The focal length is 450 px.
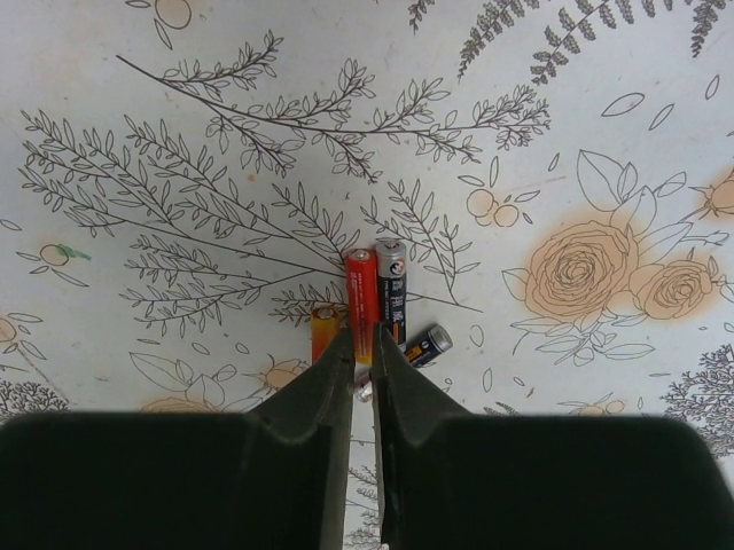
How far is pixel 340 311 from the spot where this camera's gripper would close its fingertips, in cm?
1.9

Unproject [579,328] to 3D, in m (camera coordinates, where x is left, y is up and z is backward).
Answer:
(-0.083, -0.019, -0.175)

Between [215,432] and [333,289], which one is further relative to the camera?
[333,289]

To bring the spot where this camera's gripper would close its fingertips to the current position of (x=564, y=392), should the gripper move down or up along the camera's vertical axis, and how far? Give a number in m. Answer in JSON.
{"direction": "down", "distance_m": 0.029}

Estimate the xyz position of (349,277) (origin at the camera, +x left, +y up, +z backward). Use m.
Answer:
(0.006, 0.001, -0.149)

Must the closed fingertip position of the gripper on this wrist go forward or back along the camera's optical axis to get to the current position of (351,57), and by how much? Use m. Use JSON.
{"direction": "back", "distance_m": 0.027}

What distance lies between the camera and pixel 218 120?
0.422 feet

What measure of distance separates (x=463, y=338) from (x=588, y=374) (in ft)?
0.196

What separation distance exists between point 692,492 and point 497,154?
0.121 meters

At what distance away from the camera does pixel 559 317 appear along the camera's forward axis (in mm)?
172

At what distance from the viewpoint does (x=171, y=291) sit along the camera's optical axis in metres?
0.156

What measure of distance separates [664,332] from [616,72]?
107 millimetres

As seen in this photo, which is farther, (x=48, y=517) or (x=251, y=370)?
(x=251, y=370)

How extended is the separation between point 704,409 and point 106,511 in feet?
0.814

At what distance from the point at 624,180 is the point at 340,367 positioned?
0.109 m

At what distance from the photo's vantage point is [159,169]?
13.4 centimetres

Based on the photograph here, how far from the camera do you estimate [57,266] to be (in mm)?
149

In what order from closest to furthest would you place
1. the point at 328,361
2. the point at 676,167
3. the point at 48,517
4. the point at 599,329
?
the point at 48,517 → the point at 328,361 → the point at 676,167 → the point at 599,329

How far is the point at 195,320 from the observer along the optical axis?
0.534 ft

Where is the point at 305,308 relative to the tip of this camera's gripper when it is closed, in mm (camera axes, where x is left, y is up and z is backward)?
(21, 9, -14)

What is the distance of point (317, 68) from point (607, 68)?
0.270 ft

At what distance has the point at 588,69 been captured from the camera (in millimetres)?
127

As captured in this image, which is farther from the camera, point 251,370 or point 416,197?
point 251,370

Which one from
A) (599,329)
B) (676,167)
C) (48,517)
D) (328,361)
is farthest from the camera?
(599,329)

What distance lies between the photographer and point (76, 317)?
6.27 inches

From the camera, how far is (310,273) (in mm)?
156

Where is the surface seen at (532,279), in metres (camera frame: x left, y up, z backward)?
(-0.060, 0.000, -0.162)
